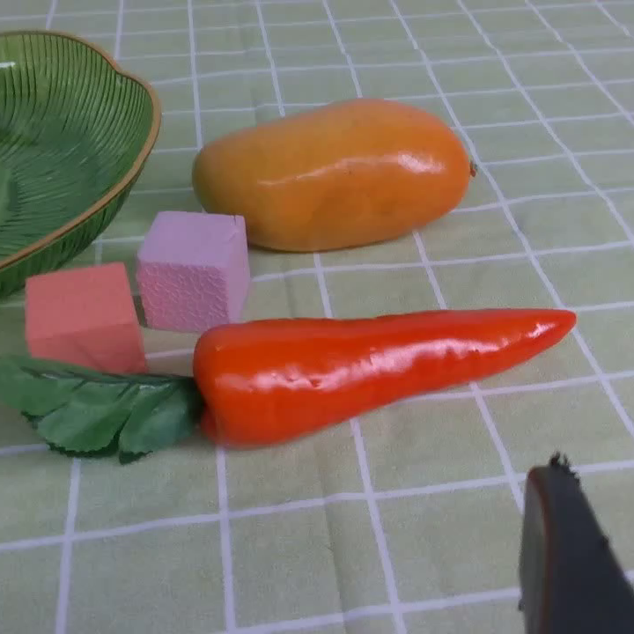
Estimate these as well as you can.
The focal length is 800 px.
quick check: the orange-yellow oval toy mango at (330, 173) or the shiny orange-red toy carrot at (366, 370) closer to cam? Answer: That's the shiny orange-red toy carrot.
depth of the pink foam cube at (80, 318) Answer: About 28.2 cm from the camera.
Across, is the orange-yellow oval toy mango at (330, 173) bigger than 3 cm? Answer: yes
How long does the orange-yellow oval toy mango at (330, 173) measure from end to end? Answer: Around 12.0 cm, longest side.
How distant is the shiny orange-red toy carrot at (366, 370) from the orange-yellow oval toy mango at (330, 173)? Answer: Approximately 10.2 cm.
